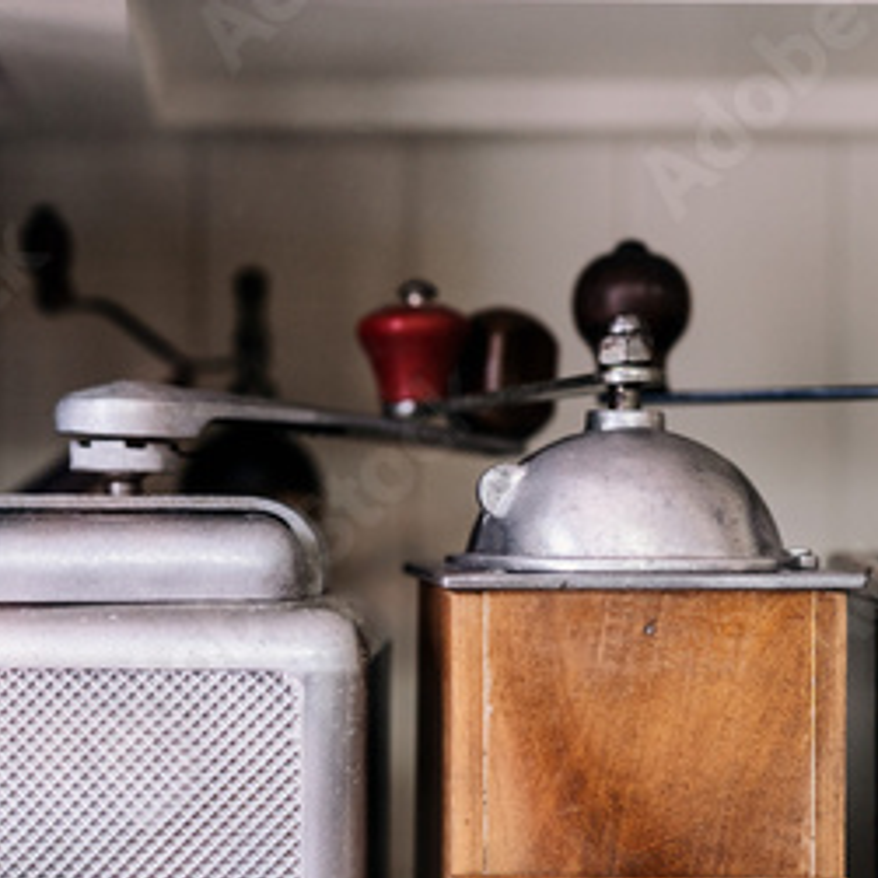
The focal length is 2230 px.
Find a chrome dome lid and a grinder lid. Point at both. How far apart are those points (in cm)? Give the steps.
Chrome dome lid: pixel (624, 505), depth ≈ 55.3 cm
Grinder lid: pixel (113, 550), depth ≈ 55.3 cm
Gap across the image ≈ 12.7 cm
Depth gap = 55.3 − 55.3 = 0.0 cm
Distance = √(gap across the image² + depth gap²) = √(12.7² + 0.0²) = 12.7 cm
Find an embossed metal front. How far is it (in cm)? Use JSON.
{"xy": [85, 848], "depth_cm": 54.7}
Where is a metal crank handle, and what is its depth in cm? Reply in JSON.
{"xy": [760, 393], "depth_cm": 63.0}
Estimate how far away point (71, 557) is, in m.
0.553
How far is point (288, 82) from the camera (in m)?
0.760
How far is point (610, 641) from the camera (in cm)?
54.2
